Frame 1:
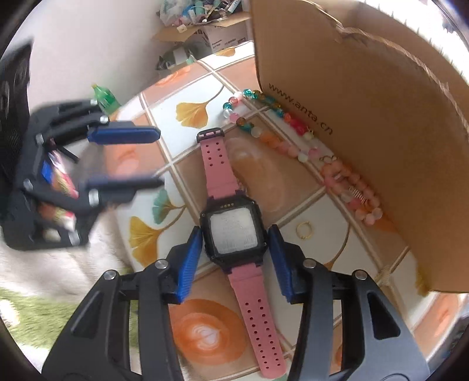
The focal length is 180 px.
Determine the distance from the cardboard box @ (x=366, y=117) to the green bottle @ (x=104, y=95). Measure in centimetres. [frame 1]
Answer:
132.1
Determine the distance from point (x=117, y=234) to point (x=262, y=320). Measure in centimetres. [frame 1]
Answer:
15.1
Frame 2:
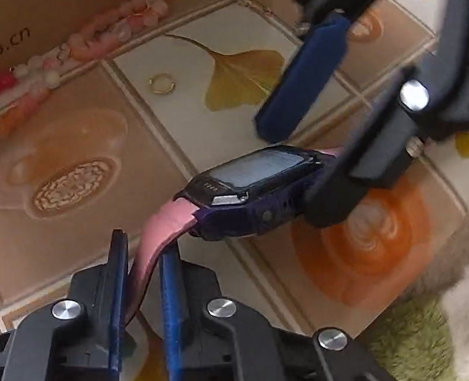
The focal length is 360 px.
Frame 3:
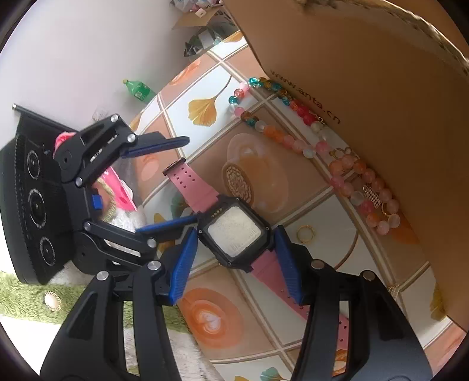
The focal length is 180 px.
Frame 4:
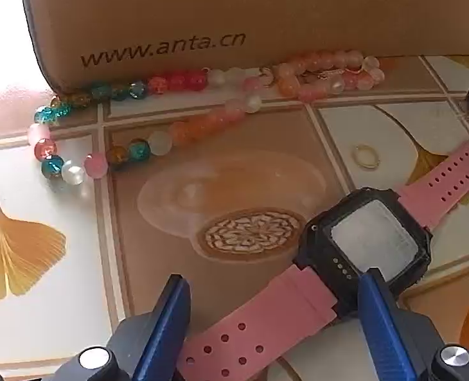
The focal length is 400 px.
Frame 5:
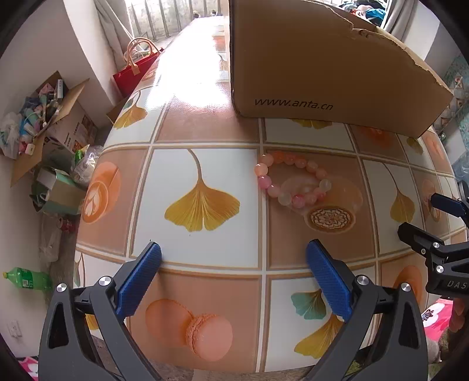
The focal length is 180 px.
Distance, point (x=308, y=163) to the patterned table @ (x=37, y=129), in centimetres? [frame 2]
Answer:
12.2
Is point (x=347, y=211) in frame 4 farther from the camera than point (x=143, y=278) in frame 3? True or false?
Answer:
True.
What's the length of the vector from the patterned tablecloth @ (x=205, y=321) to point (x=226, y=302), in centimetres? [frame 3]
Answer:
3.7
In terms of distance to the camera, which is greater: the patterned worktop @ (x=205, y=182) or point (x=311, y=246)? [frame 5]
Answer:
patterned worktop @ (x=205, y=182)
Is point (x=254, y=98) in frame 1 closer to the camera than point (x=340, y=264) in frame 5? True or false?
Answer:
False.
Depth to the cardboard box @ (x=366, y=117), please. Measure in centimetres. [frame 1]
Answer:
8.7
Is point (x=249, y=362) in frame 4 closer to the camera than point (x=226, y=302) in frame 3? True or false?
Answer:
True.
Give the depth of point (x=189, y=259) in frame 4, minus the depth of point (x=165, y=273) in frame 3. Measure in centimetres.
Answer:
6.2
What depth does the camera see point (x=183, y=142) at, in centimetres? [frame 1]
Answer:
17.3
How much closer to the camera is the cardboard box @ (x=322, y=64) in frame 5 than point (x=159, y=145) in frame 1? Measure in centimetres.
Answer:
8.5
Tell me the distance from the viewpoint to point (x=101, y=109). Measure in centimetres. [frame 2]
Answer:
15.8
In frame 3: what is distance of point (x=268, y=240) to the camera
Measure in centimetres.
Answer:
12.0
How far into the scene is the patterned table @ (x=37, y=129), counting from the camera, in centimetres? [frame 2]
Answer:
15.1
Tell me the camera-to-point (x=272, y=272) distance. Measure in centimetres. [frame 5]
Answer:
10.4
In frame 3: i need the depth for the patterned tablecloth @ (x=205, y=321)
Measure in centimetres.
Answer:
14.3
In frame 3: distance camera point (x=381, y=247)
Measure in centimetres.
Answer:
9.2
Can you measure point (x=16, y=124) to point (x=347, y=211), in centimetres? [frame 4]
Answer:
14.4
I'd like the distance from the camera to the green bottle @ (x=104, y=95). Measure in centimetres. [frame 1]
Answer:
82.5
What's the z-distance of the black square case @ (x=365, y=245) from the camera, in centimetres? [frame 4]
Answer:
12.0
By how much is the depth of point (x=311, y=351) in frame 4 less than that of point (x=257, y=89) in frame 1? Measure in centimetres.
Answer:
5.4
